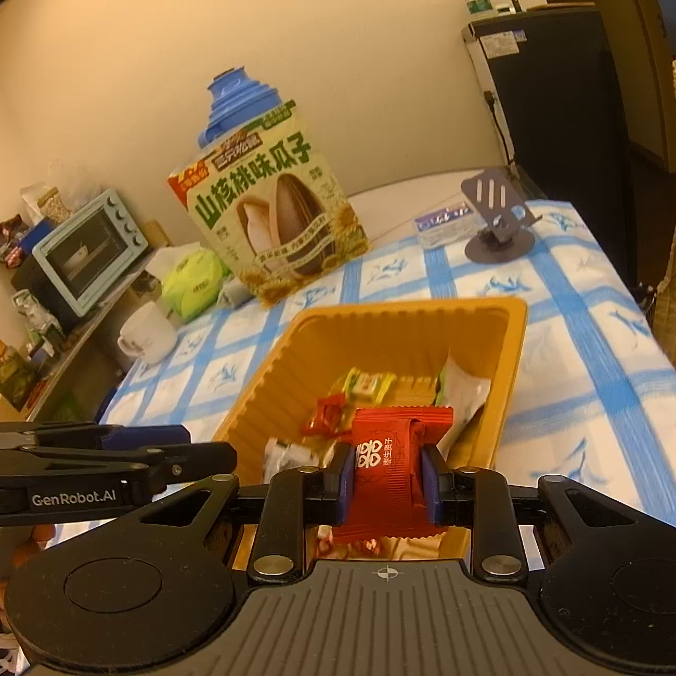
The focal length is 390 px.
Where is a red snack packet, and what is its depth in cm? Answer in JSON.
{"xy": [395, 458], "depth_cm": 13.3}
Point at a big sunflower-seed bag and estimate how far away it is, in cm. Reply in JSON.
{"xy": [269, 208], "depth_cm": 47.7}
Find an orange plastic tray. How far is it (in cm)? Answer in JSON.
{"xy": [512, 332], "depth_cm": 24.8}
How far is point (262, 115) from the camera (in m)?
0.404
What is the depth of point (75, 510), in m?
0.104
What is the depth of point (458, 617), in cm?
4.6
